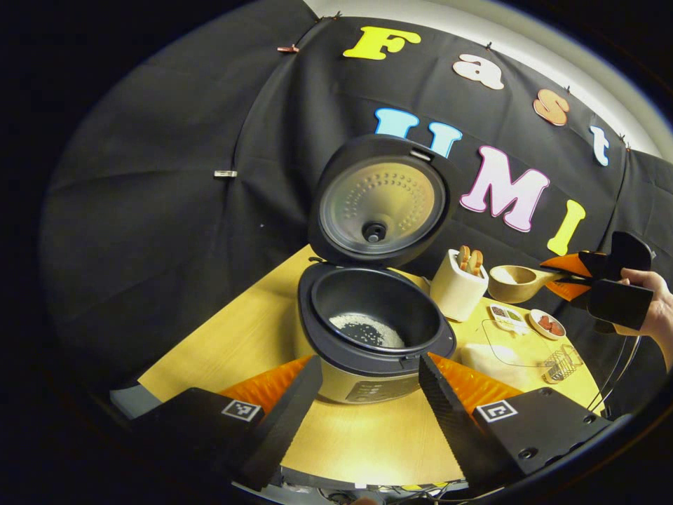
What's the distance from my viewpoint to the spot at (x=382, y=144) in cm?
approximately 25.0 centimetres
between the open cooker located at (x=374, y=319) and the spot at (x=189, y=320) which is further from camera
the spot at (x=189, y=320)
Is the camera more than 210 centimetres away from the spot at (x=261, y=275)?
no
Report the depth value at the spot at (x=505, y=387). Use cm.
approximately 6.9 centimetres
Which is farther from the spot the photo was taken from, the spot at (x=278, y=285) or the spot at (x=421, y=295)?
the spot at (x=278, y=285)
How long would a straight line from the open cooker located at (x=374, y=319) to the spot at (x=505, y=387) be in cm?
approximately 36.7 centimetres
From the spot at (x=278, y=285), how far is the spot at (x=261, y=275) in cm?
approximately 46.0 centimetres
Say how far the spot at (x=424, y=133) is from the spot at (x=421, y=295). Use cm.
approximately 65.9 centimetres
